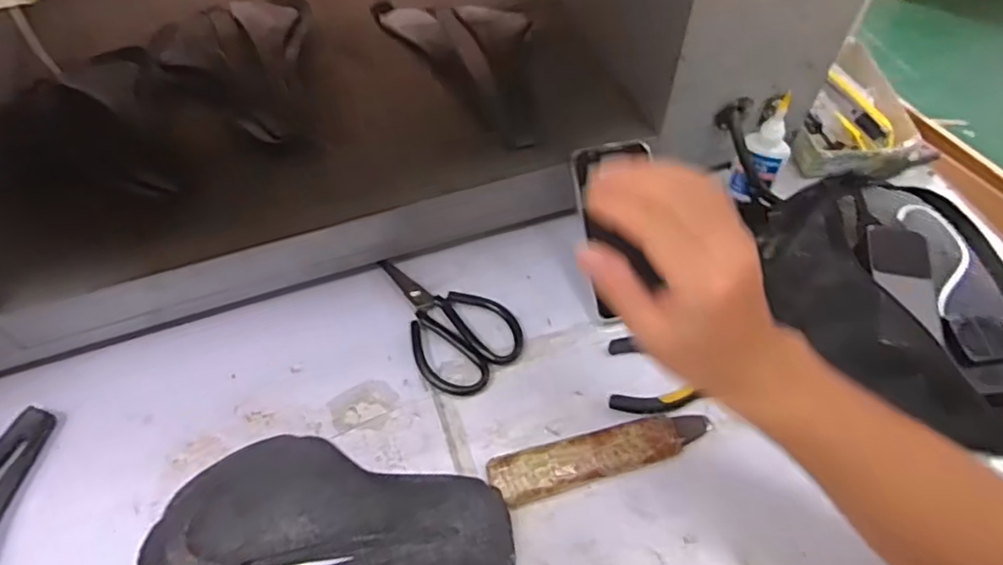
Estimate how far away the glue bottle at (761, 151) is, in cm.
63.4
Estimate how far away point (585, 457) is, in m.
0.525
